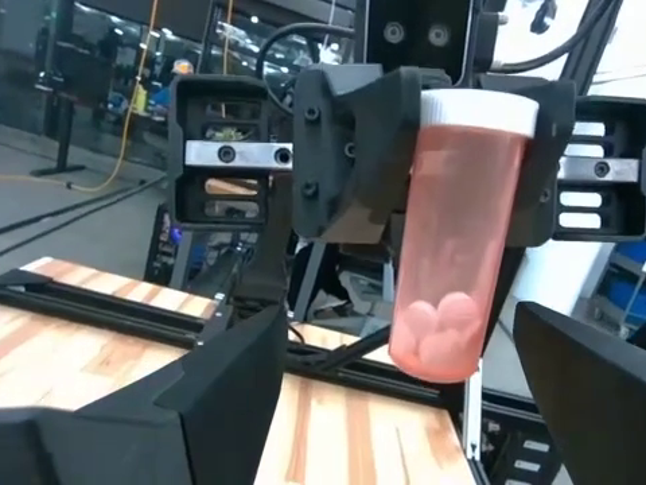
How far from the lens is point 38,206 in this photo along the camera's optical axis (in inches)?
136.88

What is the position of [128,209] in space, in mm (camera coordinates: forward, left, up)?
(4033, 1725, 294)

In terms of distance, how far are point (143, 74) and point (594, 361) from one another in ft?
15.912

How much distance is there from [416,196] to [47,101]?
206.69 inches

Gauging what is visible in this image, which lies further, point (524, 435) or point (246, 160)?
point (524, 435)

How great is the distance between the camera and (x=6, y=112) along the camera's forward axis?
4.448 metres

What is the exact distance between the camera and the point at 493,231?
0.290 ft

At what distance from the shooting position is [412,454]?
0.590 m

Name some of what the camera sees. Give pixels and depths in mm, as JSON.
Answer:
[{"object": "orange medicine bottle", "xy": [454, 236], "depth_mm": 90}]

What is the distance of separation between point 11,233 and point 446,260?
11.397ft

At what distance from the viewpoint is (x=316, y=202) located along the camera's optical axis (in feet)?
0.499

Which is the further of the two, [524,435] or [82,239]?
[82,239]

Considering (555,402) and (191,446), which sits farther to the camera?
(555,402)

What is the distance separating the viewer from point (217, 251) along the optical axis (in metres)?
3.029

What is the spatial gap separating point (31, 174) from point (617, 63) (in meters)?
5.349

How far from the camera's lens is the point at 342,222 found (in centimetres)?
14.2

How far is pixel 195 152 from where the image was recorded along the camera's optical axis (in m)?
0.166

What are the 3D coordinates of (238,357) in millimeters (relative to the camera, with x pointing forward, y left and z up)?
(77, 15, -20)
